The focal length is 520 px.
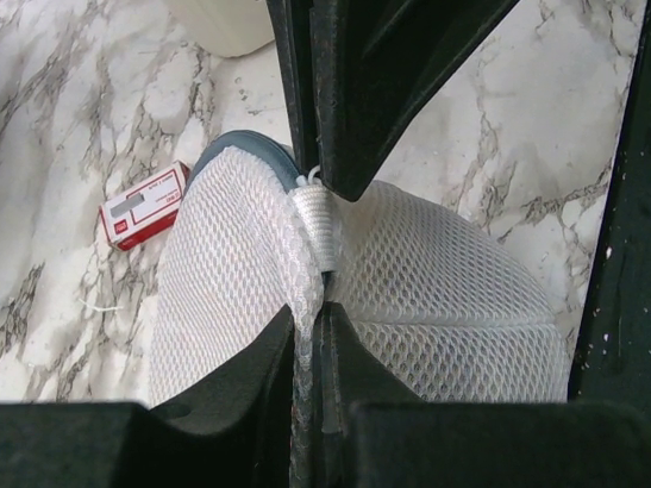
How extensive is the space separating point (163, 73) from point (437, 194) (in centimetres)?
25.7

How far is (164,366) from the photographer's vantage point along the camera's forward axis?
0.212m

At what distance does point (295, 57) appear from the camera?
0.424ft

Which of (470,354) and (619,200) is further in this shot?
(619,200)

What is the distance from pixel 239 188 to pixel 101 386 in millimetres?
243

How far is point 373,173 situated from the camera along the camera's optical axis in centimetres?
14.0

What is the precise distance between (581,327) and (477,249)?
0.127m

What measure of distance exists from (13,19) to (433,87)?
0.543 m

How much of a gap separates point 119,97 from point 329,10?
37.4 centimetres

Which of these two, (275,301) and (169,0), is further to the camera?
(169,0)

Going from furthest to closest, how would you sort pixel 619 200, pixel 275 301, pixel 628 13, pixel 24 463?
pixel 628 13 > pixel 619 200 > pixel 275 301 > pixel 24 463

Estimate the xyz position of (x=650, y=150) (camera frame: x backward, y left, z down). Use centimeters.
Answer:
(-29.8, -19.1, -5.5)

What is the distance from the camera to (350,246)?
0.148 metres

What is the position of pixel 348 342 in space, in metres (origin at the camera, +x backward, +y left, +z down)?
(-0.109, -0.005, 0.021)

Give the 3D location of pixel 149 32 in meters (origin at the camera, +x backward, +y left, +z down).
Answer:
(-0.455, 0.154, -0.185)

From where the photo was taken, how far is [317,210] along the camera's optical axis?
138 mm

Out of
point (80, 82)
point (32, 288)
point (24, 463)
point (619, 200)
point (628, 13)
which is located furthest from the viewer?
point (80, 82)

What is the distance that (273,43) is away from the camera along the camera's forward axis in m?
0.409

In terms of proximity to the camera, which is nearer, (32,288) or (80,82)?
(32,288)

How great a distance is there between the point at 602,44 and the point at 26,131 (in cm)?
46.1

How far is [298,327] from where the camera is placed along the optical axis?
123mm

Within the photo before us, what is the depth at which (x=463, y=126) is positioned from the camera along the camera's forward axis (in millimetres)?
337

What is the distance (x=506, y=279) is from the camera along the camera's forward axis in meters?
0.191
